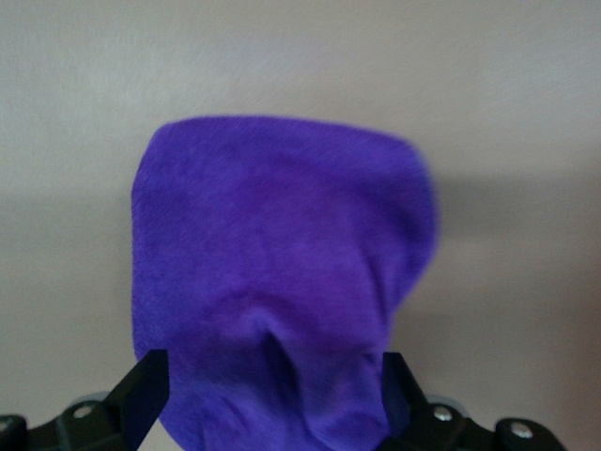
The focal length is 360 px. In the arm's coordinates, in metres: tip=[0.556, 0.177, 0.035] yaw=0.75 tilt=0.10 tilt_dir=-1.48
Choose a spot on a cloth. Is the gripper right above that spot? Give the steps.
Cloth: at (282, 245)
Spot straight below the gripper: (279, 357)
Error right in the picture ≈ 0.001 m
Error up in the picture ≈ 0.048 m
Picture right, in the arm's axes = (cos(yaw), sin(yaw)) = (cos(0.75), sin(0.75)) = (0.732, 0.682)
Picture up, in the arm's axes = (-sin(yaw), cos(yaw)) = (-0.682, 0.732)
Move = error right × picture right + error up × picture up = 0.001 × (0.732, 0.682) + 0.048 × (-0.682, 0.732) = (-0.032, 0.036) m
Goal = tip + move = (0.556, 0.177) + (-0.032, 0.036) = (0.524, 0.213) m
Distance to move = √((-0.032)² + 0.036²) = 0.048 m
Lined up (within 0.02 m)? 0.048 ≥ 0.02, so no
